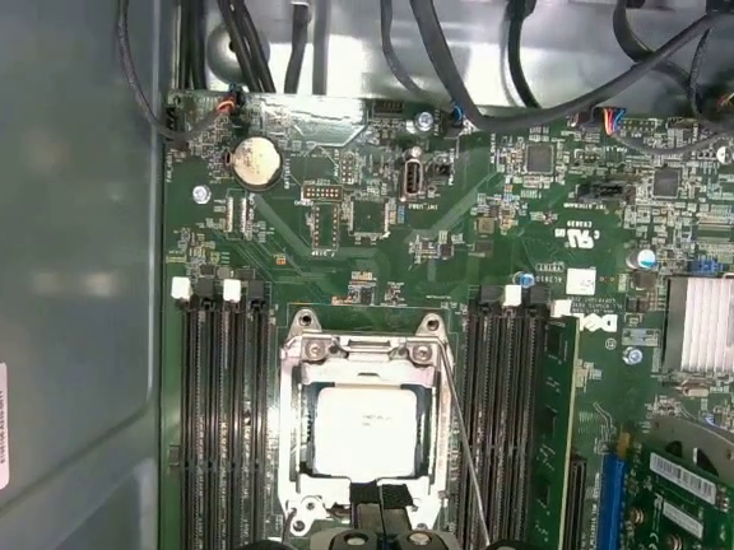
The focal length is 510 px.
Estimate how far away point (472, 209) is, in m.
0.223
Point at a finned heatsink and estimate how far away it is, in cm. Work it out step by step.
Position in the image: (712, 324)
Edge pixels: (711, 278), (711, 373)
Apparent span = 373 − 278 = 95 px
Actual span ≈ 4.2 cm
Depth = focal length × actual span / apparent span = 510 × 4.2 / 95 = 22.5 cm
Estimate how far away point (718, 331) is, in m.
0.219
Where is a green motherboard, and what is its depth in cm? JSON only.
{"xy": [365, 215], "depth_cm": 22.1}
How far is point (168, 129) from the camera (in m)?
0.196
